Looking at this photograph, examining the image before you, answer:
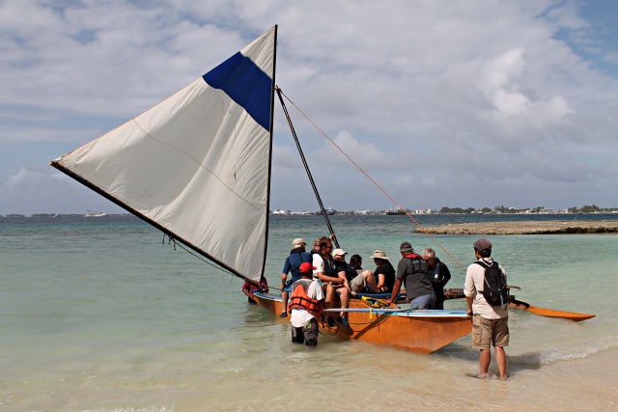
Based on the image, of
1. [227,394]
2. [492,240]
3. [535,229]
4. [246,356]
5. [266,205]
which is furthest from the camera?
[535,229]

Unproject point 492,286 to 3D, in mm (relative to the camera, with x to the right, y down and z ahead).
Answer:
(2524, 1100, 7035)

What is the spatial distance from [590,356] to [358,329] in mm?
3993

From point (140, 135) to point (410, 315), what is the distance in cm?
586

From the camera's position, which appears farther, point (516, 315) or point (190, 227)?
point (516, 315)

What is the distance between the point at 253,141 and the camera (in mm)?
10727

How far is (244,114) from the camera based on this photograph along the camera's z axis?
1062 centimetres

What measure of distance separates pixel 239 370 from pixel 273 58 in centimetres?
638

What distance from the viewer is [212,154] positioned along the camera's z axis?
403 inches

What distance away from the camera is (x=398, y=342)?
909cm

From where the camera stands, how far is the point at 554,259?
26.4 metres

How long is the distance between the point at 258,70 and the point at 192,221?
11.3 feet

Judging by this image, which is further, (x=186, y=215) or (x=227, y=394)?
(x=186, y=215)

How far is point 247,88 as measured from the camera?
10656mm

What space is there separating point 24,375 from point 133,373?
1.71 meters

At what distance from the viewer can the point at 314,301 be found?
9375 millimetres

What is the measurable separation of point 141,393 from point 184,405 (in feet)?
3.02

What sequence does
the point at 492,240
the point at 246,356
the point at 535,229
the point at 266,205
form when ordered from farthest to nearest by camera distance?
the point at 535,229 > the point at 492,240 > the point at 266,205 > the point at 246,356

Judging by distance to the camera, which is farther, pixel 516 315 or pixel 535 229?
pixel 535 229

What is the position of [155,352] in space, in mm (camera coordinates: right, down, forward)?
(-2846, 2729, 9531)

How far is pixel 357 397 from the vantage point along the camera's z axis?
22.7ft

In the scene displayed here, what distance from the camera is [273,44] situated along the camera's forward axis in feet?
35.6

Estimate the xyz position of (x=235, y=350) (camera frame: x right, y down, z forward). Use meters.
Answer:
(-1.39, 2.73, 9.66)
